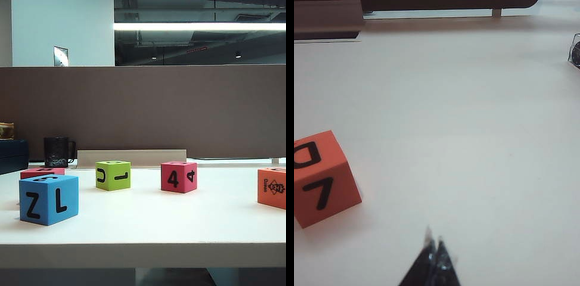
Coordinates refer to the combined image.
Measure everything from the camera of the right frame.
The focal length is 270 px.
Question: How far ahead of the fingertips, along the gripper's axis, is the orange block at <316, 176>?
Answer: 3.9 inches

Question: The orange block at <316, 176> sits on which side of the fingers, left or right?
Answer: left

